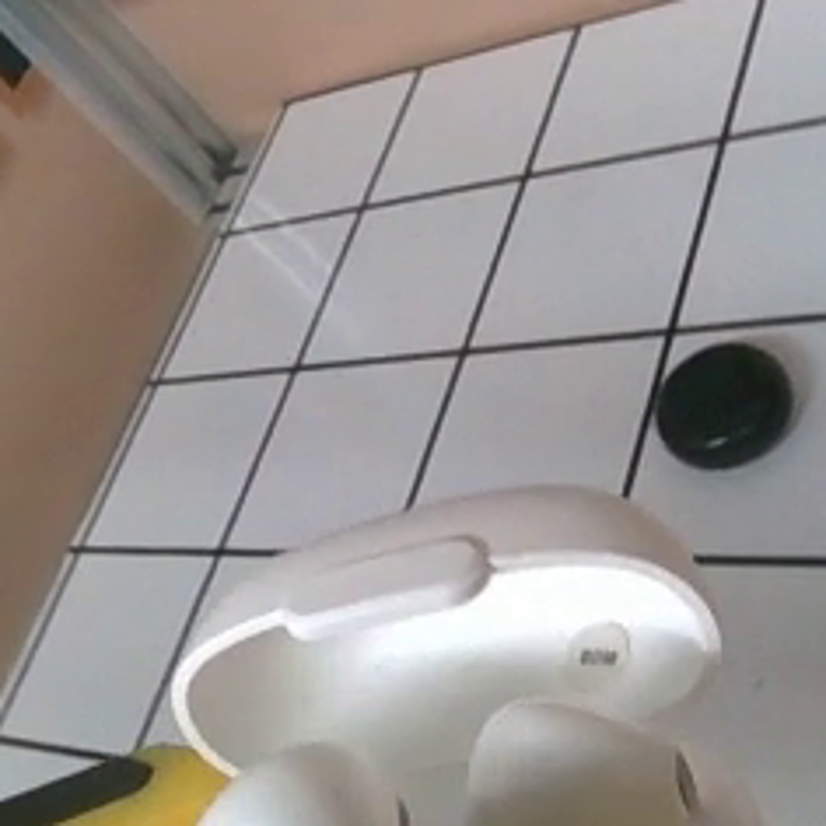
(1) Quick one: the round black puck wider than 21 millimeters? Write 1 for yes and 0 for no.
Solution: 1
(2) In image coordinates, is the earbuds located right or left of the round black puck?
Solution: left
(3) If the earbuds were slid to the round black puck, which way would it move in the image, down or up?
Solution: up
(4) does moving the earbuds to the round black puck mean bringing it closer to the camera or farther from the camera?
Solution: farther
